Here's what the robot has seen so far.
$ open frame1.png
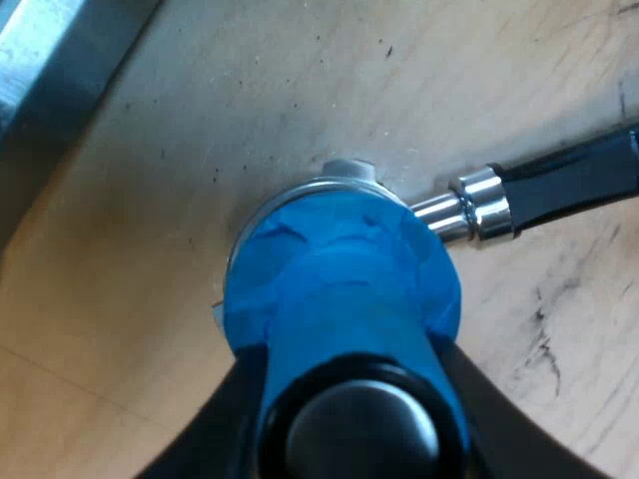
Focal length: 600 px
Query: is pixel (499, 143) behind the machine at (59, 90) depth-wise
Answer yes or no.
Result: Yes.
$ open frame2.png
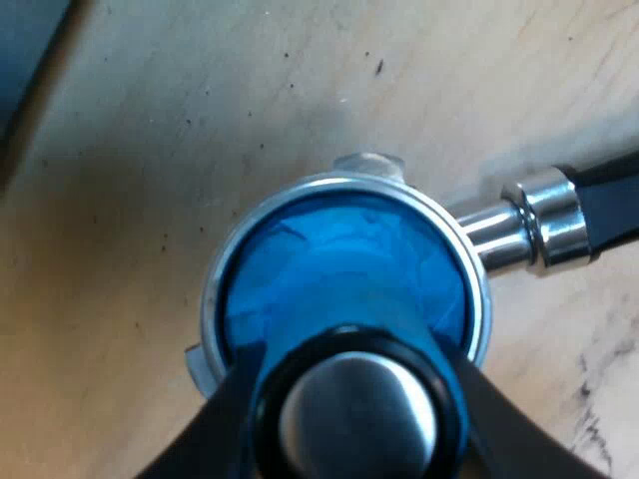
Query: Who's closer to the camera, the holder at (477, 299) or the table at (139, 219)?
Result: holder
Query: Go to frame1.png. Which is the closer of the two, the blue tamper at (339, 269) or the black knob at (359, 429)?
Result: black knob
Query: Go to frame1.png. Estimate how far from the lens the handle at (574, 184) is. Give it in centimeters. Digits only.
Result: 19
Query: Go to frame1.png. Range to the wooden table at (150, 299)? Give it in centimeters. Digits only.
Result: 20
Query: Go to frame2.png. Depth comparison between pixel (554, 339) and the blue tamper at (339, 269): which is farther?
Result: pixel (554, 339)
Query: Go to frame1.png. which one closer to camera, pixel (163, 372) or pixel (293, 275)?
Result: pixel (293, 275)
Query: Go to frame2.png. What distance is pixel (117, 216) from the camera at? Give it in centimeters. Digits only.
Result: 15
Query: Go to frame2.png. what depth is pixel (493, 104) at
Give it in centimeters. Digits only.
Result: 16
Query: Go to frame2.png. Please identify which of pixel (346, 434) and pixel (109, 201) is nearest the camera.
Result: pixel (346, 434)
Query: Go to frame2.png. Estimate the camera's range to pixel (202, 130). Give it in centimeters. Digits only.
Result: 15
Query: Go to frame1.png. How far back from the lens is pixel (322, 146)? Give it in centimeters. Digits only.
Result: 21
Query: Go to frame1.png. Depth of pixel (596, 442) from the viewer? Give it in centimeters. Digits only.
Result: 22
